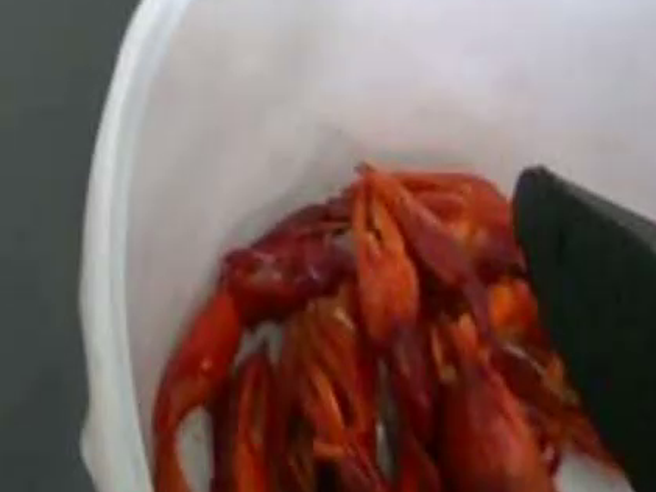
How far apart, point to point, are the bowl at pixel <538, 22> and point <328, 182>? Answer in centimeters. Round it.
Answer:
7 centimeters
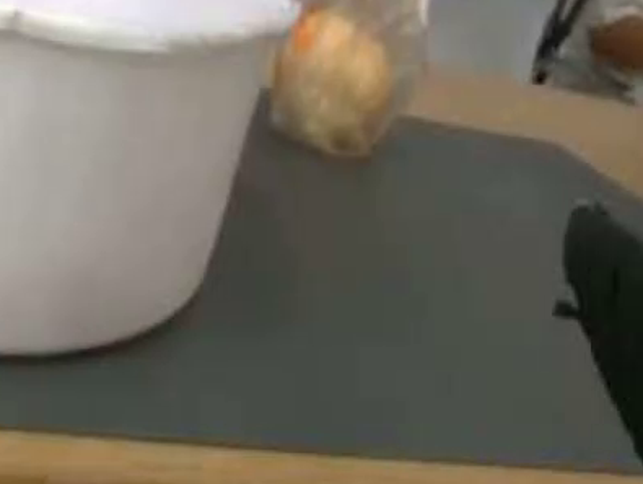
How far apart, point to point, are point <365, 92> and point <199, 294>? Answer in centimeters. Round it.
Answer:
22 centimeters
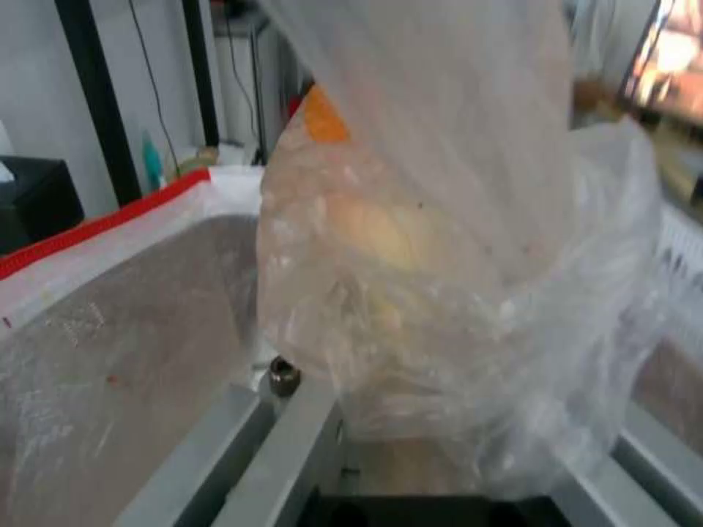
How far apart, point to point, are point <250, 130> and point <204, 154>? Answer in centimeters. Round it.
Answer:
67 centimeters
